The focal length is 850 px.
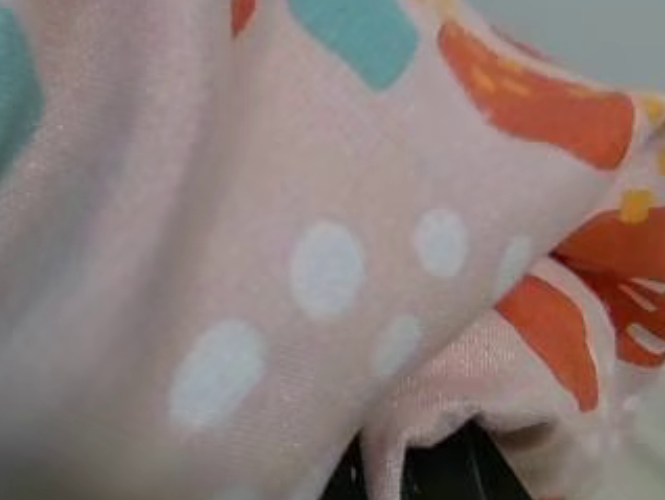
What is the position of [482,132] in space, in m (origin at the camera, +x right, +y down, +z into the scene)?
(0.014, -0.011, 0.081)

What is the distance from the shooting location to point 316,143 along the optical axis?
70 millimetres

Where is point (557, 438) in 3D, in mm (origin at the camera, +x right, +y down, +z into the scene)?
(23, 20, 91)

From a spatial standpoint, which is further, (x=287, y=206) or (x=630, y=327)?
(x=630, y=327)

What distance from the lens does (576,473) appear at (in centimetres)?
9.8

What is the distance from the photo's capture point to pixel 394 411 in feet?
0.258

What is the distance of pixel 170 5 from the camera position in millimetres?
63

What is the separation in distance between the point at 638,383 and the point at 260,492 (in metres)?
0.073

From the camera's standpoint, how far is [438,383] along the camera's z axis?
0.082 meters

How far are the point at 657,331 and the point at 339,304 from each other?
6.8 cm

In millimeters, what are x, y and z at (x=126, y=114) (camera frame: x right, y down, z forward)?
(-15, -10, 61)

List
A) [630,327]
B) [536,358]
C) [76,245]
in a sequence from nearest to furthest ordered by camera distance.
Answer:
[76,245] < [536,358] < [630,327]

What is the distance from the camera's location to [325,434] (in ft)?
0.215

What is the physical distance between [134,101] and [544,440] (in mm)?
56

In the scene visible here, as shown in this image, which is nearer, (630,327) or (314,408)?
(314,408)

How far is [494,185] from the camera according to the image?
79mm

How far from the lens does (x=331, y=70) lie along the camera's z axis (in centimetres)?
7.4

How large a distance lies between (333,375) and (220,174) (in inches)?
0.69

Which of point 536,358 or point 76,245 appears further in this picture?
point 536,358

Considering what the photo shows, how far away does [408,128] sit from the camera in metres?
0.076

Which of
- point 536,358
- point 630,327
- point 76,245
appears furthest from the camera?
point 630,327
